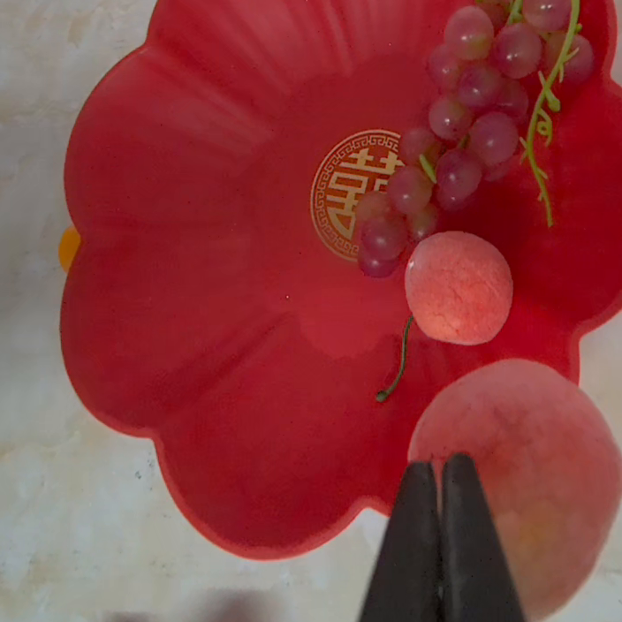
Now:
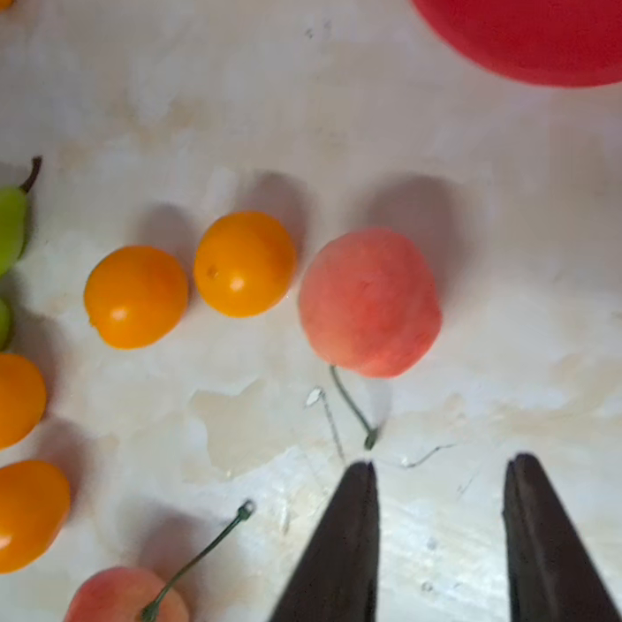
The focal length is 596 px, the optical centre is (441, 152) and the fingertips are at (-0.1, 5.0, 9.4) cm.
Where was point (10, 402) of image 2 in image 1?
out of view
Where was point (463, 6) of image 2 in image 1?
[214, 488]
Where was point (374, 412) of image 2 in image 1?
out of view
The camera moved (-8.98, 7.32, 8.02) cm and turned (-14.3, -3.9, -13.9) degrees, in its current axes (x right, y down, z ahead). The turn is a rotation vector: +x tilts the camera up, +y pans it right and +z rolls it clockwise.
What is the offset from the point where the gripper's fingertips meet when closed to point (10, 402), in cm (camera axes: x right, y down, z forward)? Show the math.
Match in image 1: out of view, so can't triangulate
Depth by eye ≈ 21.3 cm
Right of the camera ≈ -15.4 cm
Down from the camera ≈ 8.4 cm
Offset = (right, down, depth) − fingertips = (-15.4, 8.4, 21.3) − (-0.1, 5.0, 9.4) = (-15.3, 3.4, 11.9) cm
Between the fingers? no
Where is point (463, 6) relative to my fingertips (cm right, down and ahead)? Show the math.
Match in image 1: (214, 488)
Lens distortion: small, but non-square pixels can throw off triangulation
Depth by eye ≈ 15.7 cm
Right of the camera ≈ 0.6 cm
Down from the camera ≈ -3.6 cm
Offset = (right, down, depth) − fingertips = (0.6, -3.6, 15.7) − (-0.1, 5.0, 9.4) = (0.7, -8.6, 6.3) cm
Between the fingers? no
